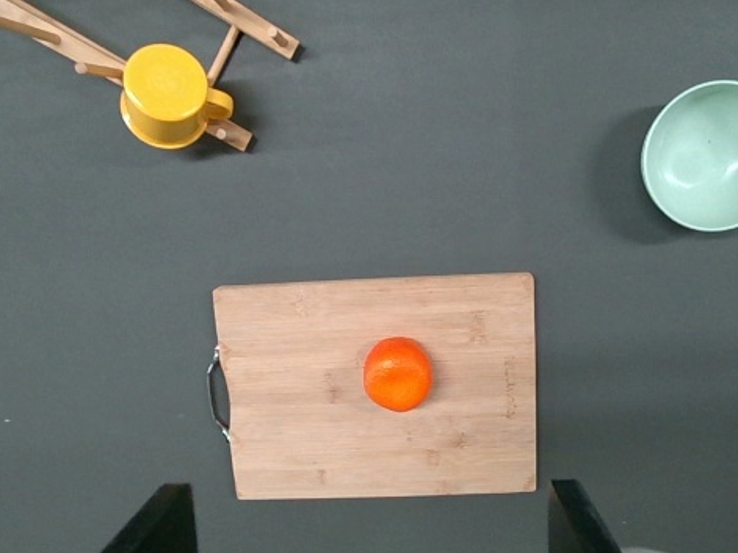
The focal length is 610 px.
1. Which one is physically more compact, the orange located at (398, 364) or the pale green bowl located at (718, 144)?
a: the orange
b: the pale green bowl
a: the orange
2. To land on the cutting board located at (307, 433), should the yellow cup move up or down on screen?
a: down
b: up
a: down
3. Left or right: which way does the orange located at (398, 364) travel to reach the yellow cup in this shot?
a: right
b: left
b: left
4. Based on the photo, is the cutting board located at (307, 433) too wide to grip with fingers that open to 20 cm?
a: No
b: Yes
b: Yes
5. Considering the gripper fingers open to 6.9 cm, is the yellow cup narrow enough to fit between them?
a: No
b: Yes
a: No
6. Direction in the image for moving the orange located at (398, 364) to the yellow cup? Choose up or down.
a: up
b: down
a: up
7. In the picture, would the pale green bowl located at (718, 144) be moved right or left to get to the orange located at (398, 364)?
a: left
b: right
a: left
